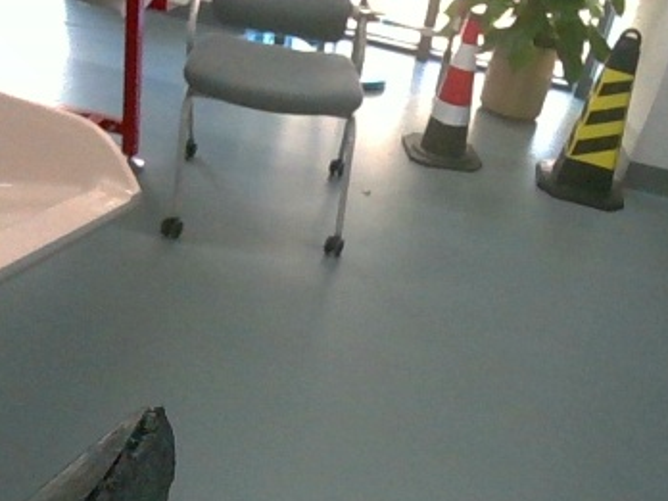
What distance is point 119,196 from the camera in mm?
332

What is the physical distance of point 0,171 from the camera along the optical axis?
337mm

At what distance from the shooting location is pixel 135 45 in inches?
82.46

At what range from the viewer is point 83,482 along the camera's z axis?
3.30 inches

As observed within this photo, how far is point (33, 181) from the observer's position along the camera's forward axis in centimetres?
33.6
